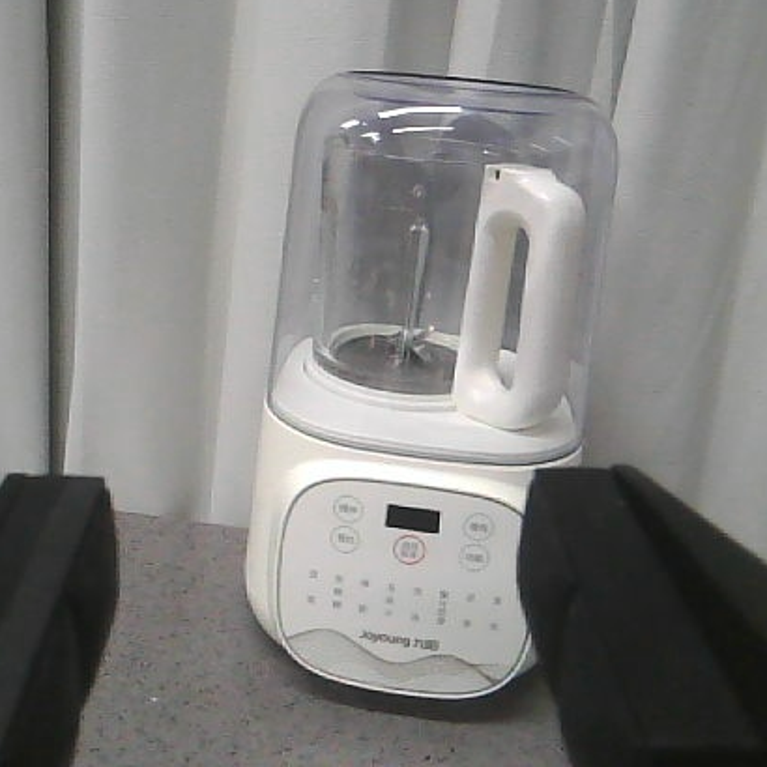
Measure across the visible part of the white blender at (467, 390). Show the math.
Actual size: about 20.1 cm
Edge pixels: (270, 366), (580, 405)
Apparent size = sqrt((580 - 270)^2 + (405 - 366)^2) = 312 px
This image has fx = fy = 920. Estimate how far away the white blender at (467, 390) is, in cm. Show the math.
Depth = focal length * actual size / apparent size = 920 * 20.1 / 312 = 59.3 cm
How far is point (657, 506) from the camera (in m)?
0.10
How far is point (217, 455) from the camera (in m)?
0.74
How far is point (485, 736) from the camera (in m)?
0.55
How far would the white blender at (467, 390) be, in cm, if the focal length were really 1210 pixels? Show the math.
Depth = focal length * actual size / apparent size = 1210 * 20.1 / 312 = 78.0 cm
